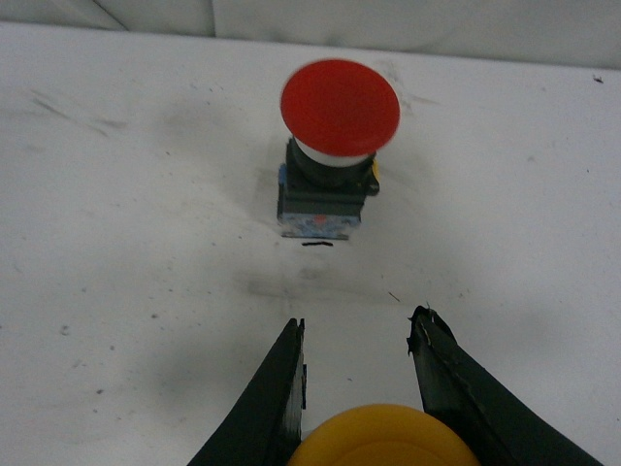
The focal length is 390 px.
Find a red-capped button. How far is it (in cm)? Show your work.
Position in the image: (340, 107)
Opposite edges: (280, 107), (399, 107)
Size in pixels = 399 - 280 = 119 px
Physical size: about 3.8 cm
Distance = focal length * physical size / size in pixels = 390 * 3.8 / 119 = 12.5 cm
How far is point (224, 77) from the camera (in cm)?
22.0
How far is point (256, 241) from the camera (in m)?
0.181
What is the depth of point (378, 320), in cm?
17.1
